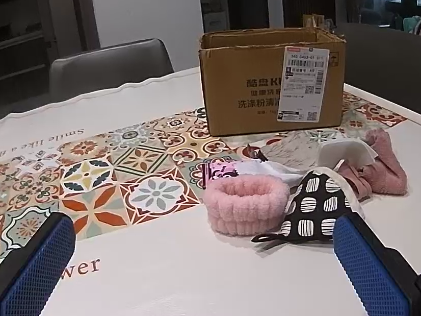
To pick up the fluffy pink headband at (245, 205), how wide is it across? ~3.3 inches
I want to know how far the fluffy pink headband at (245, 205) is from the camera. ~11.7 inches
